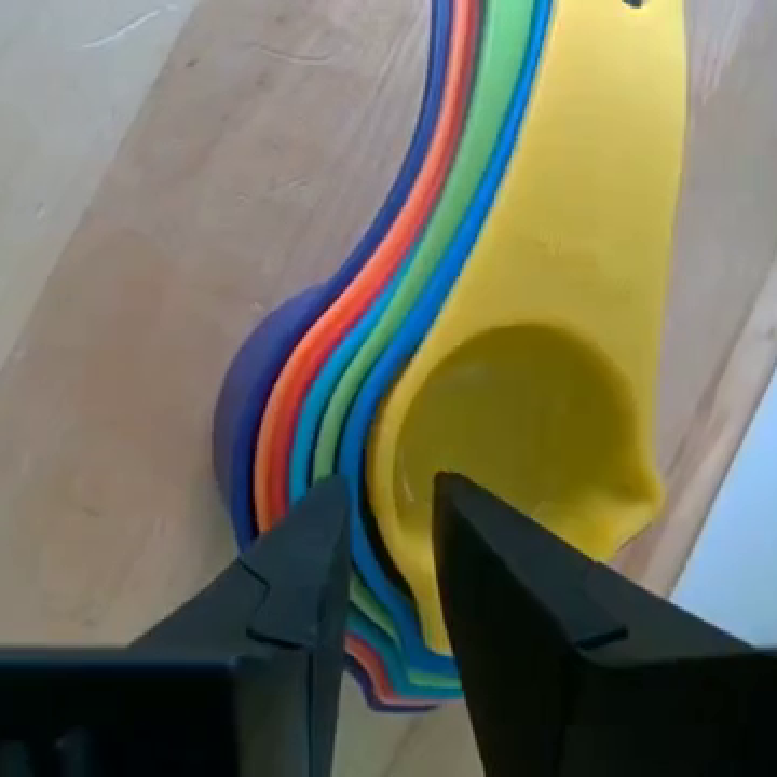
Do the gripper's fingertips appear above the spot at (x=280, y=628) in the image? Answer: yes
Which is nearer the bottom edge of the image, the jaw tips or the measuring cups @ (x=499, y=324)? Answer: the jaw tips
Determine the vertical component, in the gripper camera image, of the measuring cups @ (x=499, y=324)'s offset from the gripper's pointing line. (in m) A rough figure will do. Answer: 0.03 up
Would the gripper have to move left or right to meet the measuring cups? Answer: right
